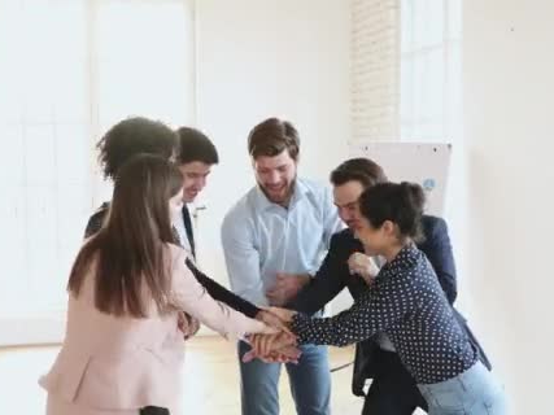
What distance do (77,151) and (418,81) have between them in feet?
9.43

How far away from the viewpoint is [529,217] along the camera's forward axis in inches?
148

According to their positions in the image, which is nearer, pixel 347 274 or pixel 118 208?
pixel 118 208

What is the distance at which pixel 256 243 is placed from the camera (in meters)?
2.92

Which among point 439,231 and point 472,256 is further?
point 472,256

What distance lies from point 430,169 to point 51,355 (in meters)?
3.49

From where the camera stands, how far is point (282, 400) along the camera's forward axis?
507cm

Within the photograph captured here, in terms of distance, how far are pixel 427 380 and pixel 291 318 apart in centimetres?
53

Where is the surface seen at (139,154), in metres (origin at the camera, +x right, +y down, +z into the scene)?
(-0.33, -0.13, 2.04)

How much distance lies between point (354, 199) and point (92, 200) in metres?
4.73

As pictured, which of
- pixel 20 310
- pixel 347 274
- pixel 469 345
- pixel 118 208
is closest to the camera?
pixel 118 208

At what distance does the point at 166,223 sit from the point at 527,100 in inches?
90.4

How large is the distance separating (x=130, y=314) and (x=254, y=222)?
106 centimetres

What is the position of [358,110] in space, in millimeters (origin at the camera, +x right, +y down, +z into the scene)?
(674, -796, 6989)

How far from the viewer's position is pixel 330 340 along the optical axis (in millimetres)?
2402

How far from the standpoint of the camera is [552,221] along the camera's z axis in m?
3.62

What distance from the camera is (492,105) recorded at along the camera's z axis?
13.3ft

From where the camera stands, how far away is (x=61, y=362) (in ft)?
6.52

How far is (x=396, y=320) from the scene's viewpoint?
7.41 ft

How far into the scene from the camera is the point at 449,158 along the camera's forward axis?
441cm

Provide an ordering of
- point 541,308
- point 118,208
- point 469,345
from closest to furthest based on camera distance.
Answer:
1. point 118,208
2. point 469,345
3. point 541,308

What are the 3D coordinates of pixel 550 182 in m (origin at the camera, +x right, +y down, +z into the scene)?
(1.17, -0.11, 3.63)

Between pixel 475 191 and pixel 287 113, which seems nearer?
pixel 475 191
